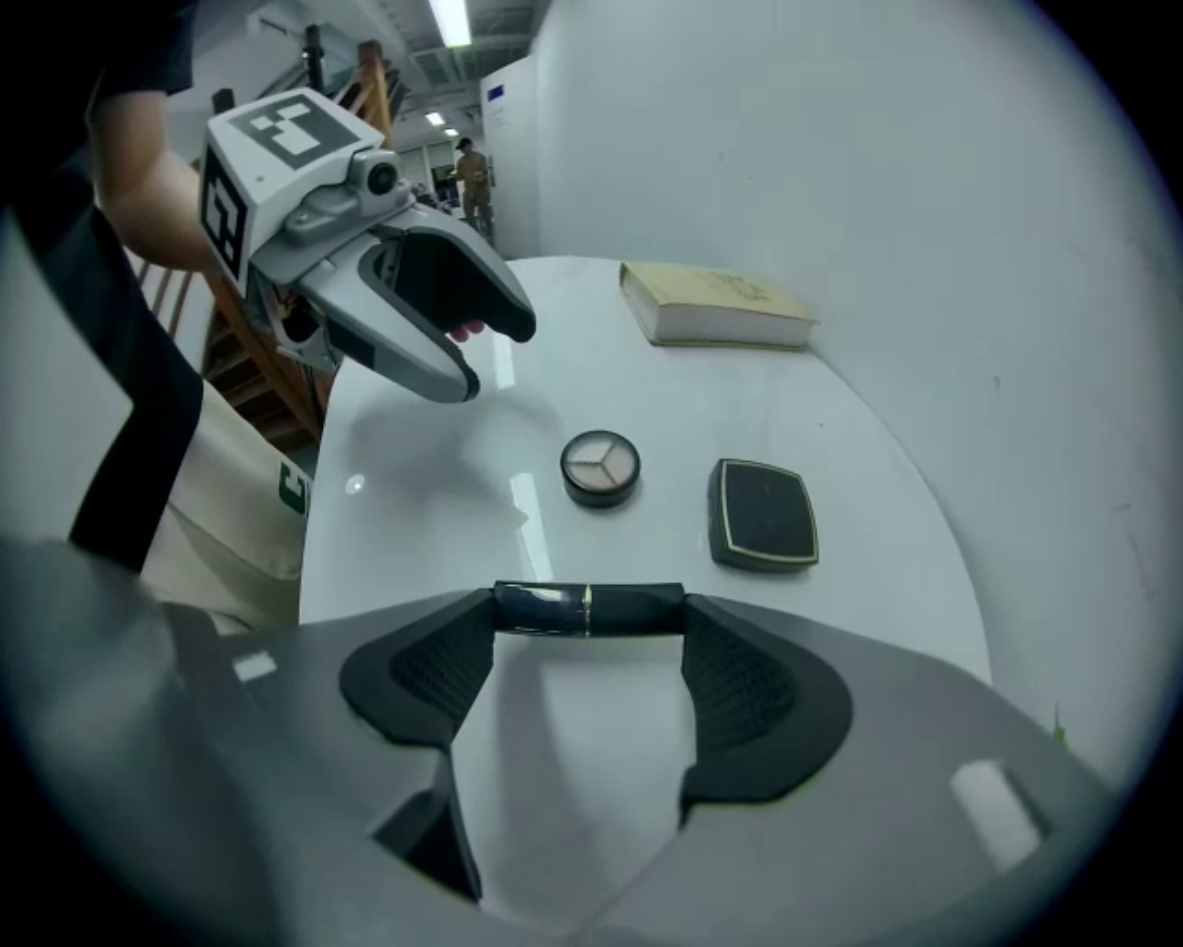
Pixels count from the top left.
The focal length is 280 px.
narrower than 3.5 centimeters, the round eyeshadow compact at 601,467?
no
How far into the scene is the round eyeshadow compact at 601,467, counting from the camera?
about 16.8 centimeters
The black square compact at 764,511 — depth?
about 15.2 centimeters
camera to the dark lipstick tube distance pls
about 9.7 centimeters
